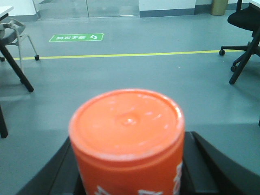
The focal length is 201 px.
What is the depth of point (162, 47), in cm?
245.9
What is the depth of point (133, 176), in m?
0.069
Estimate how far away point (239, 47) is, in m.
2.096
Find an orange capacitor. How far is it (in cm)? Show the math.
Position in the image: (126, 122)
Edge pixels: (70, 141), (183, 141)
Apparent span = 183 - 70 = 113 px
Actual span ≈ 4.2 cm
Depth = focal length · actual span / apparent span = 201 · 4.2 / 113 = 7.5 cm
